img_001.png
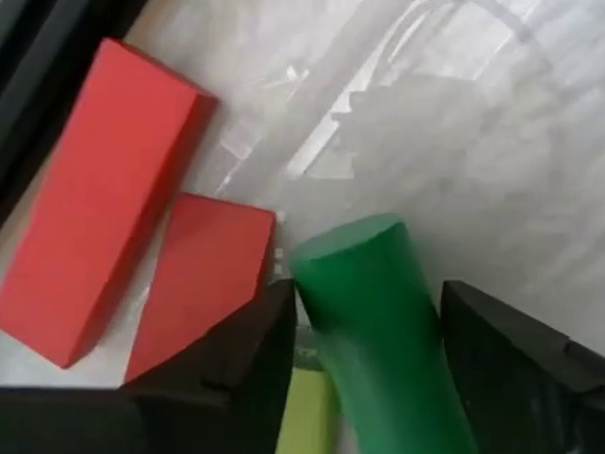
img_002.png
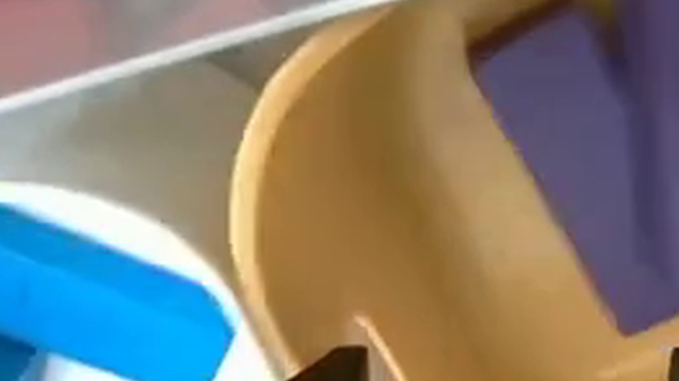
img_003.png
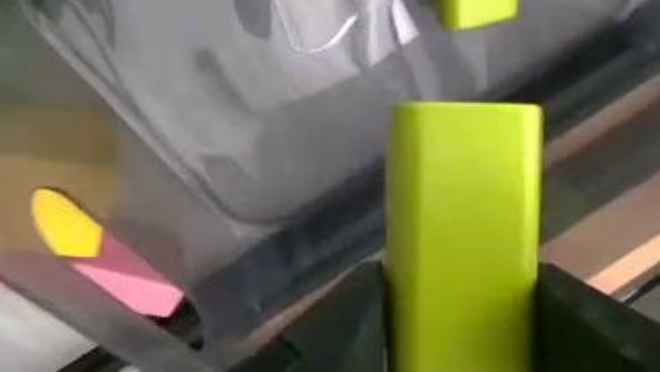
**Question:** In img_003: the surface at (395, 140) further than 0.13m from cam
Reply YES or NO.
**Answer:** NO

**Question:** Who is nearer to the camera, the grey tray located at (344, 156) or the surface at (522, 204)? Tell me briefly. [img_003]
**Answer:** Closer: the surface at (522, 204)

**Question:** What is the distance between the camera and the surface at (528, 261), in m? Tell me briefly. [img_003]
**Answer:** About 0.090m.

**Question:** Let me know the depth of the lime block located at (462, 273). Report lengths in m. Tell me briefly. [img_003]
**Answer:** About 0.090m.

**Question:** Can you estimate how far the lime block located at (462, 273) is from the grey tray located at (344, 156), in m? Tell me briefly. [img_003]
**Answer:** Around 0.128m, point to point.

